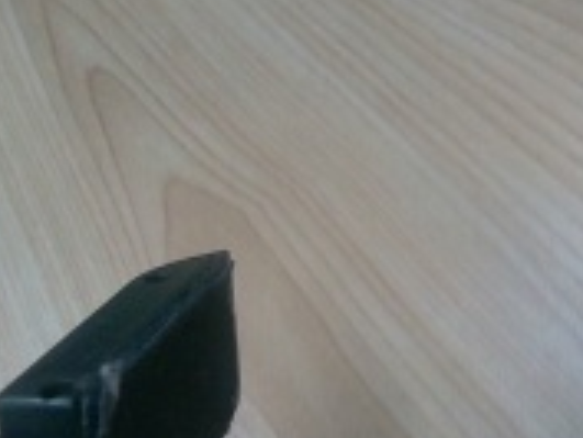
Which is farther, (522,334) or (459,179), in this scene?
(459,179)

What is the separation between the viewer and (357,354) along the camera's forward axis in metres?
0.149

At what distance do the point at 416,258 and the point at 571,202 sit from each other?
3.9cm

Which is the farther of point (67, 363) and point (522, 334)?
point (522, 334)

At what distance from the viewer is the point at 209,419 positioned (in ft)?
0.296

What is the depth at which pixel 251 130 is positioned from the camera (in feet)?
0.657

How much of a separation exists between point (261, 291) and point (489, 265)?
51 mm

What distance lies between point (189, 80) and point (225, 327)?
13.8cm

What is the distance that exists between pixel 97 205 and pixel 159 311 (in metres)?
0.119

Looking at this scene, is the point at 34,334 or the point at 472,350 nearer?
the point at 472,350

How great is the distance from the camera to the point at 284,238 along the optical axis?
17.3 centimetres

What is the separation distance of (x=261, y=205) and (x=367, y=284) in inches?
1.46

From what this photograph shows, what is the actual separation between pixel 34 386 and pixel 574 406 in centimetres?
9.9

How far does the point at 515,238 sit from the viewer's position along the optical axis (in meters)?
0.156

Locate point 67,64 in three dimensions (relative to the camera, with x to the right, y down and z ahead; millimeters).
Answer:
(-65, -46, 239)

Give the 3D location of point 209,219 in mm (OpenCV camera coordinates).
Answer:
(-19, 0, 184)

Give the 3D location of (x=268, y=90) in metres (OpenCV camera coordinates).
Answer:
(-0.005, -0.036, 0.209)

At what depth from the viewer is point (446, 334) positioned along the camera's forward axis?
146 mm

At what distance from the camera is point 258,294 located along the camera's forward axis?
0.165 m

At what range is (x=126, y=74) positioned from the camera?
0.229 meters

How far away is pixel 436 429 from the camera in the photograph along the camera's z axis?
0.438ft

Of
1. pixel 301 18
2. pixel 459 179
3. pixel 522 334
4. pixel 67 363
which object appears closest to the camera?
pixel 67 363

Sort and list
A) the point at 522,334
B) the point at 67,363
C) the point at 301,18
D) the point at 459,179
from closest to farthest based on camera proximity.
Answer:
the point at 67,363 → the point at 522,334 → the point at 459,179 → the point at 301,18
